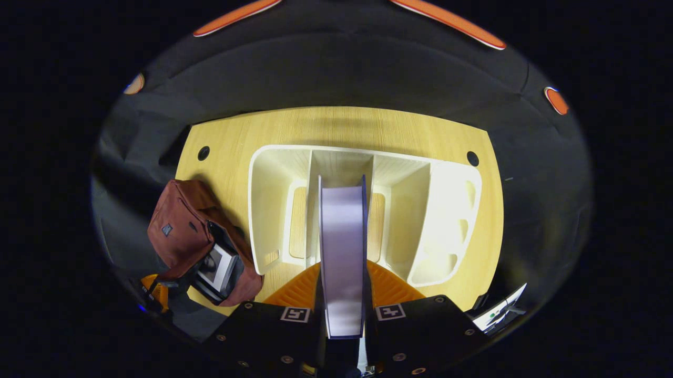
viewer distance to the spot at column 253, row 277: 0.32 meters
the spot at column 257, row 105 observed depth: 0.36 meters
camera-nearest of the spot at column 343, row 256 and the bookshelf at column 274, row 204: The spot at column 343, row 256
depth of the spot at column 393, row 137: 0.42 meters
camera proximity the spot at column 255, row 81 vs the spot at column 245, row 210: The spot at column 255, row 81
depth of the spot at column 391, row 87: 0.26 meters
